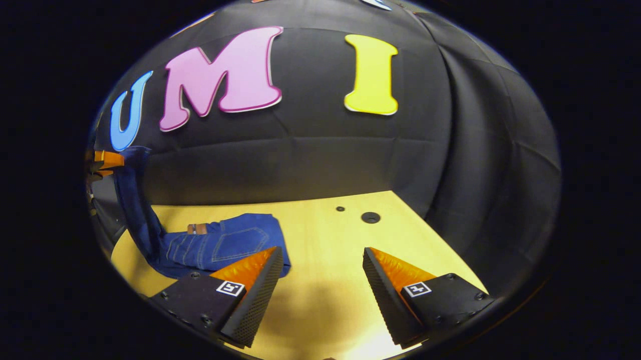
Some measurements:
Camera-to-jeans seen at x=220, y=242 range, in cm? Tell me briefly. That's 29.5cm.
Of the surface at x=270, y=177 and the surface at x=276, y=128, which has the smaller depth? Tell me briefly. It looks like the surface at x=276, y=128 is nearer.
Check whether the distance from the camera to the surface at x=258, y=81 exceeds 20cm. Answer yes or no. yes
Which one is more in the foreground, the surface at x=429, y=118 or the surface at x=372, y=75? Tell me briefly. Closer: the surface at x=372, y=75
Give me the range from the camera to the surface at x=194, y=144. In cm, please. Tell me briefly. Roughly 34.6cm.
